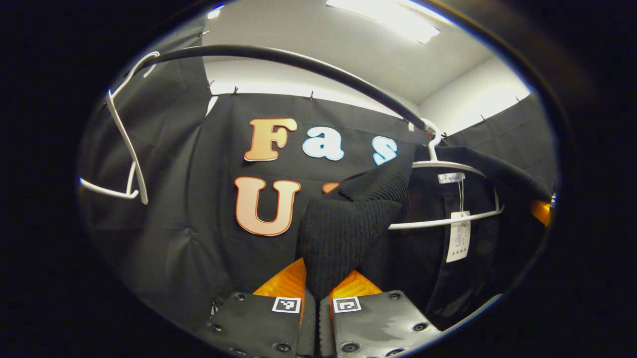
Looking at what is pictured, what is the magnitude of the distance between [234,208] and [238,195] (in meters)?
0.081

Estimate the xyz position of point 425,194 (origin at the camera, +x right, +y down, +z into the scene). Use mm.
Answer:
(146, 20, 180)

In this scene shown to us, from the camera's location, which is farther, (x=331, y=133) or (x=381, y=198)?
(x=331, y=133)

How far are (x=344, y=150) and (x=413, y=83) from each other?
1834 millimetres

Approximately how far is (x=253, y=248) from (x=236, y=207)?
24.5cm

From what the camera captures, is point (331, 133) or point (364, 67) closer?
point (331, 133)

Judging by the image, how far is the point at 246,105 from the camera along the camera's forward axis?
84.1 centimetres

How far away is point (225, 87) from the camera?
3.055 feet

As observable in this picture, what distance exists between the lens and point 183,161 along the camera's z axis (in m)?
0.610

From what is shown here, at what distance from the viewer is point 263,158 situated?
0.778m

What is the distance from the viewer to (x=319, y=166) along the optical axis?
2.679 feet

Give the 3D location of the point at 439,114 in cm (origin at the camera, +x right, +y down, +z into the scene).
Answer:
(158.4, -99.6, 143.3)

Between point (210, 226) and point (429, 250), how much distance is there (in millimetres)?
887

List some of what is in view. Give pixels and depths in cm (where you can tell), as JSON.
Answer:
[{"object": "bare hanger", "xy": [128, 144]}, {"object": "sweater", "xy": [348, 223], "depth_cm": 11.2}, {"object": "white paper tag", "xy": [458, 236]}]

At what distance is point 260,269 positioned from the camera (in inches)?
25.55

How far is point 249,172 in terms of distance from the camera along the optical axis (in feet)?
2.479

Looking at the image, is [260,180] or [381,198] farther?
[260,180]

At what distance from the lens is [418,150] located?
0.201 metres
